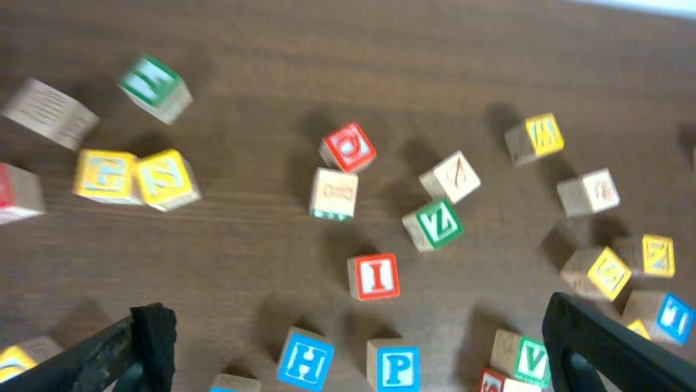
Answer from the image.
Query: If the block seen at (x=41, y=109) and the cube seen at (x=156, y=88) were packed into a tray keeping their left-to-right order from the photo, which end would the cube seen at (x=156, y=88) go in, right or left?
Result: Right.
Query: Which direction in the picture, left or right, would the block seen at (x=41, y=109) travel if it were pushed directly toward the gripper?
Result: Right.
Query: In an unaltered print of this photo, which half, left or right, should you tell a friend to check for the cube seen at (x=156, y=88)?
Result: Left.
